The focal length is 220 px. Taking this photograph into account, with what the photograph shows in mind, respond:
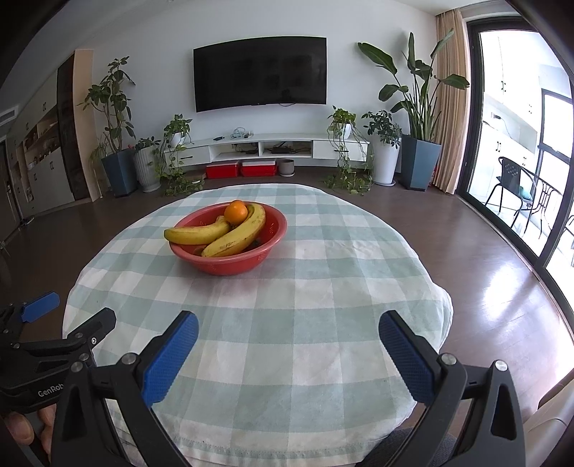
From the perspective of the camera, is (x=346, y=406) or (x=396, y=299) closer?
(x=346, y=406)

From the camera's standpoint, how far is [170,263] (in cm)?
35.7

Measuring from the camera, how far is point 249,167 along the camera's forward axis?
209.8 centimetres

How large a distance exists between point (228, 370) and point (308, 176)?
2114 millimetres

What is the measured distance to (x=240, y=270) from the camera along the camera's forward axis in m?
0.322

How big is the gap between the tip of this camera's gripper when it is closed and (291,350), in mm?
130

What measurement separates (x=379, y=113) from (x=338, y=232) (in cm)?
201.1

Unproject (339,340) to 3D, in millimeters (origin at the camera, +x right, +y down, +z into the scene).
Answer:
(62, 108, 241)

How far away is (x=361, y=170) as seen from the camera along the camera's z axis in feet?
6.705

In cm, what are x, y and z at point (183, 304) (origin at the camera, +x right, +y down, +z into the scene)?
(-15.0, 7.9, 28.6)

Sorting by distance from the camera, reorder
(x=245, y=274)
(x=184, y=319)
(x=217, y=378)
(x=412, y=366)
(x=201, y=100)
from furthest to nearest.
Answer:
(x=201, y=100), (x=245, y=274), (x=217, y=378), (x=184, y=319), (x=412, y=366)

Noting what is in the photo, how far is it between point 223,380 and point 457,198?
2739mm

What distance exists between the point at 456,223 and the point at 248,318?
6.383 ft

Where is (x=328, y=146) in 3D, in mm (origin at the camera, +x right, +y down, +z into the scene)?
(368, -933, 1821)

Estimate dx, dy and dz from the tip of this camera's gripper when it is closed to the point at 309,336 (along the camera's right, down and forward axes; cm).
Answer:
(2.5, 6.7, 12.0)

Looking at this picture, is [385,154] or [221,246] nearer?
[221,246]

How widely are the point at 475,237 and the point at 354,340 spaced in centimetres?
182.8

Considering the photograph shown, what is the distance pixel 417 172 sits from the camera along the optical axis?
6.031 feet

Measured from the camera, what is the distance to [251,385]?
19.7 centimetres

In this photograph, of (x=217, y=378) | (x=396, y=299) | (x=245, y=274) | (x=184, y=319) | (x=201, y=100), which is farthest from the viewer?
(x=201, y=100)

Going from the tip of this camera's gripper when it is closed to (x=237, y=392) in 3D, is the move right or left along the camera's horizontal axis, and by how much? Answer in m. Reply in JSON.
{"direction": "left", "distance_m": 0.053}

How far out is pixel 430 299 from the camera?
27.4 cm

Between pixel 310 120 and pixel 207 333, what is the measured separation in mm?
2271

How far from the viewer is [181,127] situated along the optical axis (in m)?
1.791

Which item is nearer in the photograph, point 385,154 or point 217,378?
point 217,378

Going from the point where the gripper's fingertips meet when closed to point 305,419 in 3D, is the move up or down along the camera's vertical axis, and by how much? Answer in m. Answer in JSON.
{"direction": "down", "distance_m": 0.126}

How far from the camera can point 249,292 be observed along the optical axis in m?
0.306
